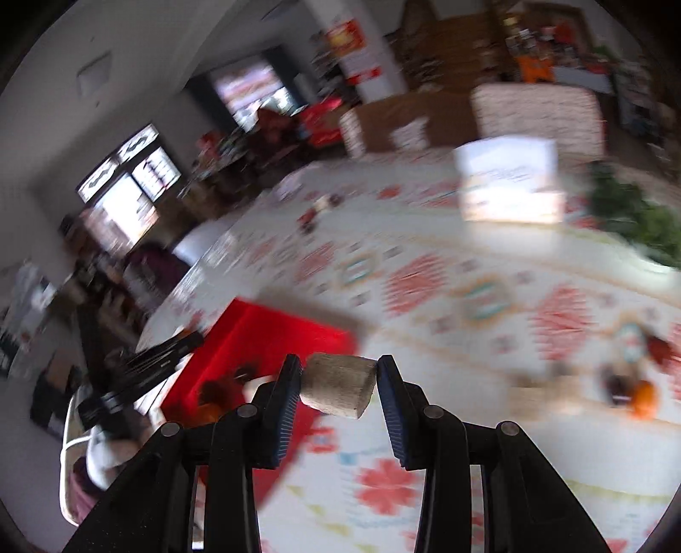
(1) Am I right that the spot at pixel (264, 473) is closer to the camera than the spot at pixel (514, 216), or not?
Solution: Yes.
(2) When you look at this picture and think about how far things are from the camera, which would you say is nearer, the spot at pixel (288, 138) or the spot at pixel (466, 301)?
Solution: The spot at pixel (466, 301).
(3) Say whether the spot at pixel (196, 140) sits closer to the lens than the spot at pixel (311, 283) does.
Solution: No.
